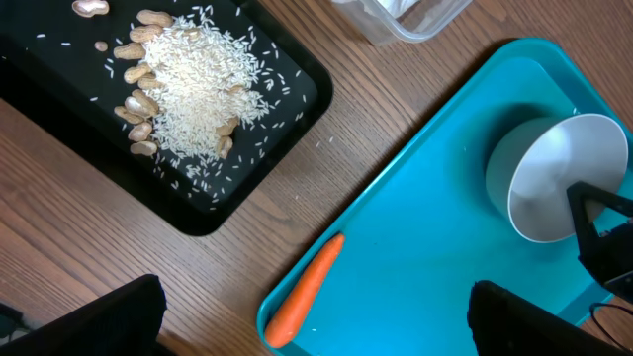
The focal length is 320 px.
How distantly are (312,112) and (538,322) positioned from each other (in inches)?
10.10

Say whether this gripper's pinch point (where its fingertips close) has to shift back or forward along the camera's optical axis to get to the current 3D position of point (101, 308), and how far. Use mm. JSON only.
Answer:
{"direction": "back", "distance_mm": 25}

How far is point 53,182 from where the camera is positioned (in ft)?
0.98

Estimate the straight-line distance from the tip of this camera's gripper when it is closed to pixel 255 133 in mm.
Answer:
228

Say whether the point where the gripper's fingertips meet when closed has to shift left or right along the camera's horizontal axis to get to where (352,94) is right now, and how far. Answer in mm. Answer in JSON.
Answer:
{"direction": "right", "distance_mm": 34}

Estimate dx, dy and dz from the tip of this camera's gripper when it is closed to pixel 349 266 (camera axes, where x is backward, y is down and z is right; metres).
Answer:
(-0.250, 0.060, 0.035)

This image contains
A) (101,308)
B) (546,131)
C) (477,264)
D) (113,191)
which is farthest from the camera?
(477,264)

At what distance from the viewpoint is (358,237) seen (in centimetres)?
33.7

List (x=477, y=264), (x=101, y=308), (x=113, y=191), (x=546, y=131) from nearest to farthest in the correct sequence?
1. (x=101, y=308)
2. (x=546, y=131)
3. (x=113, y=191)
4. (x=477, y=264)

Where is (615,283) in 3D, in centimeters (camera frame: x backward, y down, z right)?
(-24.3, 8.0, 22.8)

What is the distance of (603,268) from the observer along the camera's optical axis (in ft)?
0.82

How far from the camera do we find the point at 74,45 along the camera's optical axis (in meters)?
0.27

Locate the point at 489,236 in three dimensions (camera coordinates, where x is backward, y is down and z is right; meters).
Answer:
(-0.349, 0.063, 0.187)

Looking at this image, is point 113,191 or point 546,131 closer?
point 546,131

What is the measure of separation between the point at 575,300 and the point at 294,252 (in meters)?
0.34

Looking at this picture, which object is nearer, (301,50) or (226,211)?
(301,50)

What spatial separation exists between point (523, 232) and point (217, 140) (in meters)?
0.31

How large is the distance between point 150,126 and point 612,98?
0.46 meters

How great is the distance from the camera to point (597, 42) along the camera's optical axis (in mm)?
310

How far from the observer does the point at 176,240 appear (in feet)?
1.06

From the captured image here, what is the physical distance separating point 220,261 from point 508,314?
0.985 feet

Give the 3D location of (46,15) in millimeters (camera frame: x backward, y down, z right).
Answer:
(-266, -137, -226)

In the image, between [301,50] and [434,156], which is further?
[434,156]

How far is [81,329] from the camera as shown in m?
0.06

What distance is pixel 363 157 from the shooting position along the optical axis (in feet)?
1.04

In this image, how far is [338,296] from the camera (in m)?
0.35

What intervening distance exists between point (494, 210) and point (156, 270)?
360 millimetres
